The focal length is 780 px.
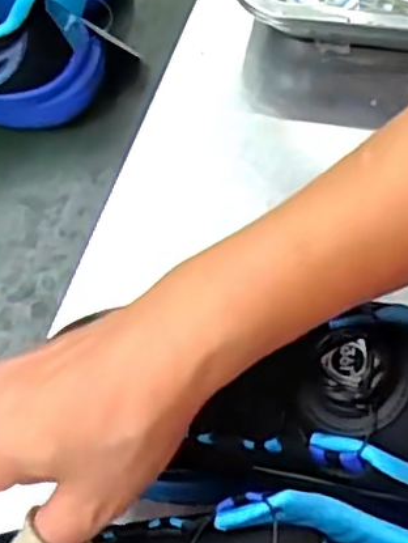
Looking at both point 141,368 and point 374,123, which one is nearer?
point 141,368

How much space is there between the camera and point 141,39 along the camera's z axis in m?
0.54

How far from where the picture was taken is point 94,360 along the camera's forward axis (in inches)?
10.46

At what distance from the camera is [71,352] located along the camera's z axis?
0.895ft

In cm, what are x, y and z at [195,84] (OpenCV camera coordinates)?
(-0.6, -12.4, 50.6)

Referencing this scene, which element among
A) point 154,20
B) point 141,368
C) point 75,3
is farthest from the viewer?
point 154,20

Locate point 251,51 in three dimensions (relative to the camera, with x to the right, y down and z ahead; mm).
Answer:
(31, -143, 493)

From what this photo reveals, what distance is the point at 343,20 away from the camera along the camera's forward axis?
0.43 m

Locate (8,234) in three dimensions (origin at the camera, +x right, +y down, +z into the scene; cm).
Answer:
(-12.1, -2.4, 48.5)

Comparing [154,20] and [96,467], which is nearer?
[96,467]

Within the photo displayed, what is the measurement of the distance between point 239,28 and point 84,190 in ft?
0.48

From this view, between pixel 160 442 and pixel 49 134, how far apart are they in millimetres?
308

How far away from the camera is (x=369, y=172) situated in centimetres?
26.2

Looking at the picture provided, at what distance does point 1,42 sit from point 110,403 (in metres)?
0.28

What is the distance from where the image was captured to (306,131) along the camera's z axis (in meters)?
0.47

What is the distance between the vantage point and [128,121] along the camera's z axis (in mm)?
510

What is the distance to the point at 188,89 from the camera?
50.8cm

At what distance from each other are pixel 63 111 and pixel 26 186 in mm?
54

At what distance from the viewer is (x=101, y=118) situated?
1.691 feet

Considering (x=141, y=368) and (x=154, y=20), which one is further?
(x=154, y=20)

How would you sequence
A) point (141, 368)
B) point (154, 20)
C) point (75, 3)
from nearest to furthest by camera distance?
point (141, 368)
point (75, 3)
point (154, 20)

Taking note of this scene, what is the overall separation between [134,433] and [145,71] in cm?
33.1

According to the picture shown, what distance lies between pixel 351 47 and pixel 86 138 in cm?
18.2
